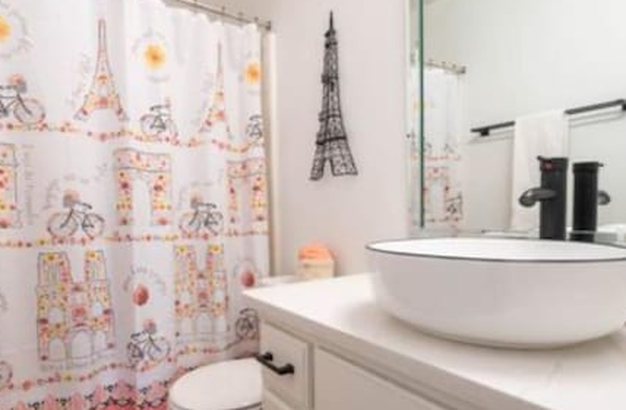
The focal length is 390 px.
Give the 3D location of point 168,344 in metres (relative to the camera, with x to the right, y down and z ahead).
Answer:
(-0.57, 0.55, 1.47)

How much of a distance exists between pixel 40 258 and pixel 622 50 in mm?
1696

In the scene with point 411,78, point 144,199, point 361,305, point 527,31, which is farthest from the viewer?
point 144,199

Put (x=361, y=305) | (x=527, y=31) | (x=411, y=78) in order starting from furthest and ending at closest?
1. (x=411, y=78)
2. (x=527, y=31)
3. (x=361, y=305)

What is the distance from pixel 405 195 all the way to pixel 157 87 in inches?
40.9

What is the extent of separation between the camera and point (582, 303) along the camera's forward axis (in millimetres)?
495

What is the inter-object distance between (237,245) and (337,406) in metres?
1.13

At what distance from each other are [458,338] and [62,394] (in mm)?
1410

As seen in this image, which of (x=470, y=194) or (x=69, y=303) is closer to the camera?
(x=470, y=194)

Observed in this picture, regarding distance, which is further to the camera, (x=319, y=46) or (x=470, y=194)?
(x=319, y=46)

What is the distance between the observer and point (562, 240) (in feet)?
2.64

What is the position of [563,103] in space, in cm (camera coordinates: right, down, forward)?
(56, -22, 92)

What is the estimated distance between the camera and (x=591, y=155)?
2.85 ft

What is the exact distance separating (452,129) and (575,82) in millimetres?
321

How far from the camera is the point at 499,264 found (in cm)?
51

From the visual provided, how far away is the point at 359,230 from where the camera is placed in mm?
1434

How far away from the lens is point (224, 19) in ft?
6.07

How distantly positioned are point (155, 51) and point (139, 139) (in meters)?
0.36

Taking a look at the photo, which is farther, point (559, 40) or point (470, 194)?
point (470, 194)

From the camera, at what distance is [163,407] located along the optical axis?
1.44 meters

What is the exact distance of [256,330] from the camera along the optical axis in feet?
5.73

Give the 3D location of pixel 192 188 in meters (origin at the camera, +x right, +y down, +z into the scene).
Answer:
(-0.51, -0.07, 1.60)

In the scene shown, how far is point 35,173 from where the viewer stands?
1293 millimetres
